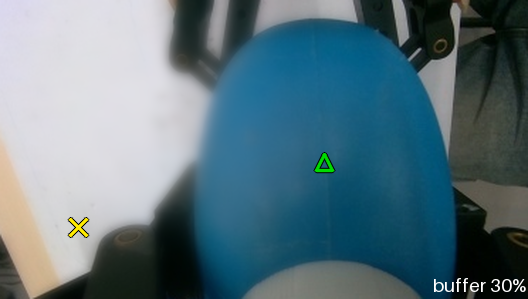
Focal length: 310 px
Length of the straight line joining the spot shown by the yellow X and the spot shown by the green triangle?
~43 cm.

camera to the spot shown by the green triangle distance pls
~7 cm.

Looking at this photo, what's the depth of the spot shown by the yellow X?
~40 cm.

